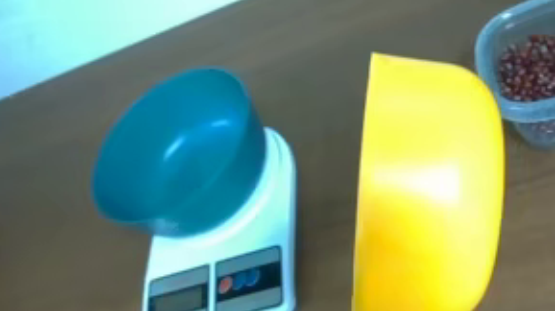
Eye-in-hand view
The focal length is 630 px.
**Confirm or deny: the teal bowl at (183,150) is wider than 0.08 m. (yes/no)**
yes

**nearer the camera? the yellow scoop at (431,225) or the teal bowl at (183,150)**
Between the teal bowl at (183,150) and the yellow scoop at (431,225), the nearer to the camera turns out to be the yellow scoop.

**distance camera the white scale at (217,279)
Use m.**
The white scale at (217,279) has a depth from the camera of 0.558 m.

